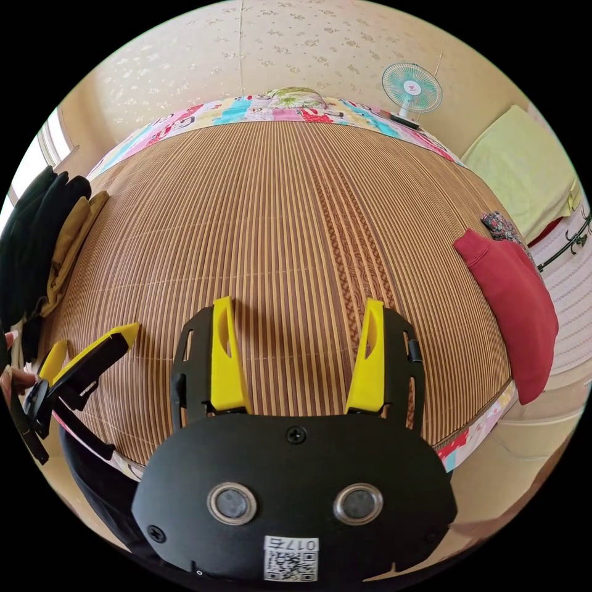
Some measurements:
| range to the point at (192, 179) (cm) | 24 |
| lens-to-point at (318, 165) distance (cm) | 26 |
| farther from lens, the point at (361, 179) or the point at (285, 232) | point at (361, 179) |
| depth of the point at (394, 256) (cm) | 20 |
| sensor-to-point at (153, 338) distance (cm) | 14 |
| the point at (150, 242) camera distance (cm) | 18 |
